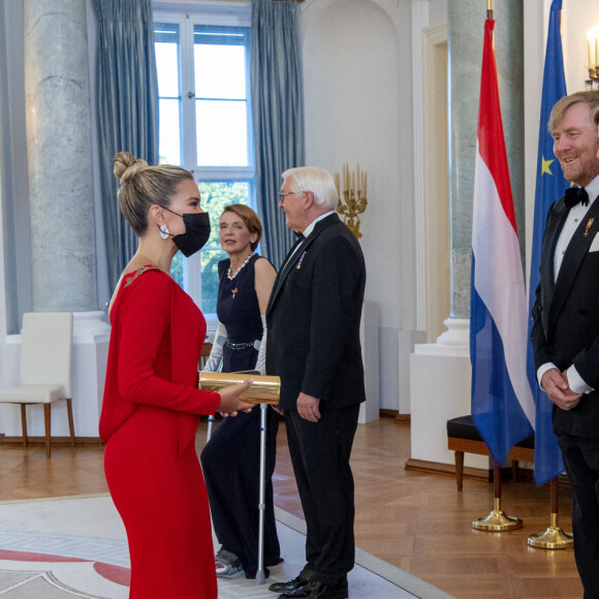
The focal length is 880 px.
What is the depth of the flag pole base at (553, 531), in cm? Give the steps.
Opposite edges: (527, 538), (572, 538)
Real span ≈ 21.1 cm
Span in the image = 572 − 527 = 45 px
Depth = focal length × real span ÷ span in the image = 880 × 21.1 ÷ 45 = 412.6 cm
